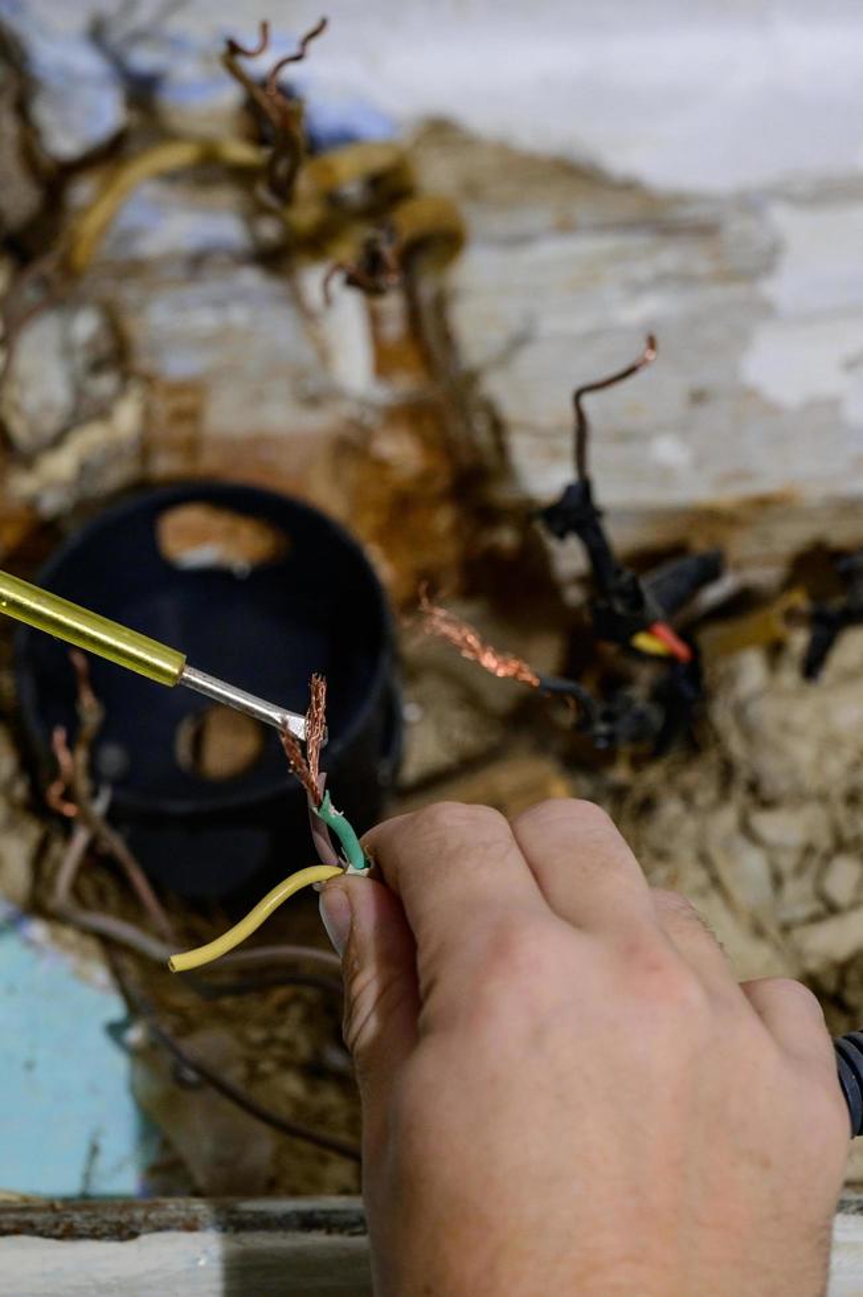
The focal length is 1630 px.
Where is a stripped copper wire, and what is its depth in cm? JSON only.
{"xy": [598, 388], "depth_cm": 29.9}
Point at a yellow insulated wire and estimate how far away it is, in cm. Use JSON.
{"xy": [252, 919], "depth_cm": 24.7}
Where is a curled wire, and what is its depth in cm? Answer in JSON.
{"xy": [275, 107], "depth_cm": 34.2}
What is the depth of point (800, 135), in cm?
39.0
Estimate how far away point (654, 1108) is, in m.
0.227
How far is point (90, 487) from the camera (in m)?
0.416
